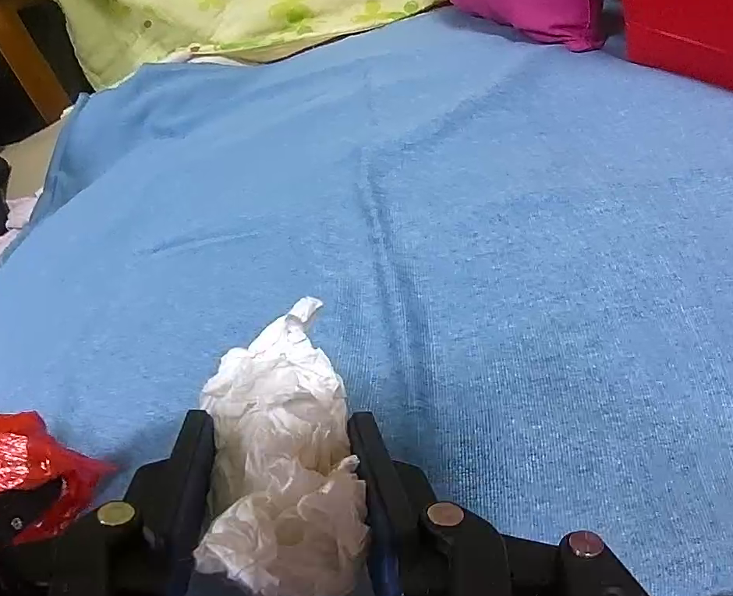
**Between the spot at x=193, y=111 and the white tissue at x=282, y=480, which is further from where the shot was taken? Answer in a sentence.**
Of the two, the white tissue at x=282, y=480 and the spot at x=193, y=111, the farther is the spot at x=193, y=111.

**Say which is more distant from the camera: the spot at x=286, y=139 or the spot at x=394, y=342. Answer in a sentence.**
Comparing the spot at x=394, y=342 and the spot at x=286, y=139, the more distant object is the spot at x=286, y=139.

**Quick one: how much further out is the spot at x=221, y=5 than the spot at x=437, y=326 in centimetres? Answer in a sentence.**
The depth offset of the spot at x=221, y=5 relative to the spot at x=437, y=326 is 55.8 cm.

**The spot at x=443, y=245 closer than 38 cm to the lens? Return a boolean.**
True

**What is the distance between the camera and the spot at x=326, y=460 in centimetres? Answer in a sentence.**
The z-distance from the camera to the spot at x=326, y=460 is 9.7 cm.

